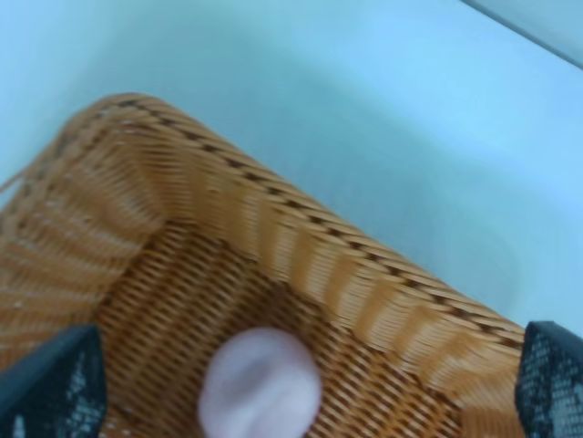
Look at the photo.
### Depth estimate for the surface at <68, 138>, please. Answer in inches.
~9.0 in

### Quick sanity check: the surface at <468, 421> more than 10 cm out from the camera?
yes

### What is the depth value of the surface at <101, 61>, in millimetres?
~352 mm

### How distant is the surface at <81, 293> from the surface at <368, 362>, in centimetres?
~15.7 cm

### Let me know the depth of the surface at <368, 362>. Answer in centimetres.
~30.7 cm

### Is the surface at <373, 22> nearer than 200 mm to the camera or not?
no

